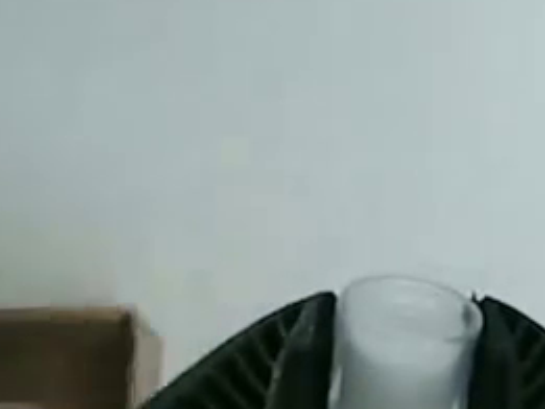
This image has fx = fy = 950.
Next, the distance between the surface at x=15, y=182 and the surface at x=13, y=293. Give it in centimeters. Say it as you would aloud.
Four centimetres
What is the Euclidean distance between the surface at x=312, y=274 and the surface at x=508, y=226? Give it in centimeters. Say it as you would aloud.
Eight centimetres
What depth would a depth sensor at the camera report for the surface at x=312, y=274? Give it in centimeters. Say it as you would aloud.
Thirty-six centimetres
